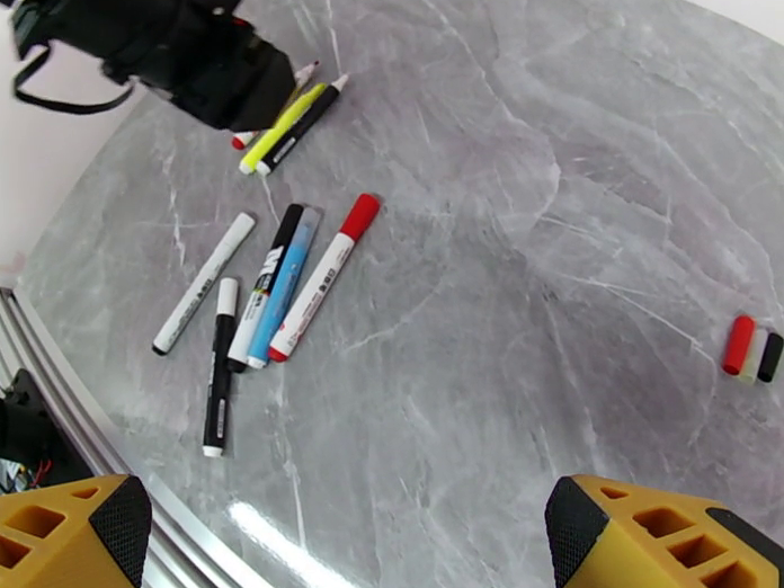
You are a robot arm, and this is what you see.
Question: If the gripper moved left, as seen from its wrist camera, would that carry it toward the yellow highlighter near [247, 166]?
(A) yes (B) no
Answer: A

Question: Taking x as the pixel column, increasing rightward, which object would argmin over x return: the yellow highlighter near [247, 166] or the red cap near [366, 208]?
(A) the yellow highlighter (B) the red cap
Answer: A

